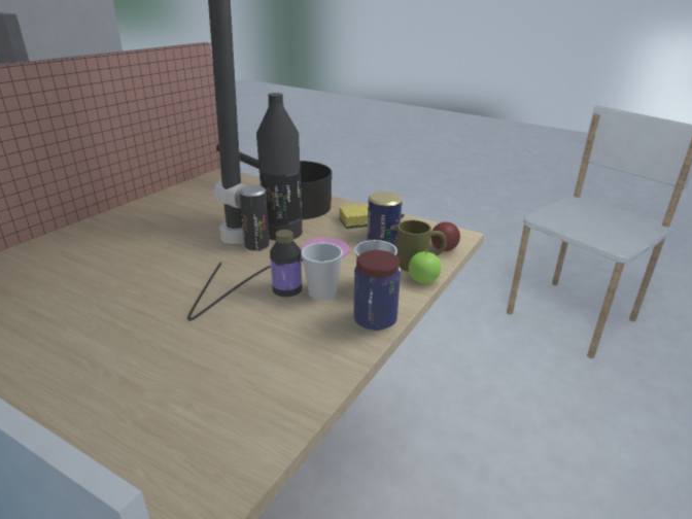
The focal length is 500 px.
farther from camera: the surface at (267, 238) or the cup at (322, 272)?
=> surface at (267, 238)
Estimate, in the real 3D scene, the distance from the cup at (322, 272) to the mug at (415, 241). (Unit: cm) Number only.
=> 21.1
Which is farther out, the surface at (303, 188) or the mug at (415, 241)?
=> surface at (303, 188)
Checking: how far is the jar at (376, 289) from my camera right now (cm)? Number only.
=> 80.9
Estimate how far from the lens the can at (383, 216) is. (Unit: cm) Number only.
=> 107.2
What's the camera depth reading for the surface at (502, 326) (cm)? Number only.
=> 210.5
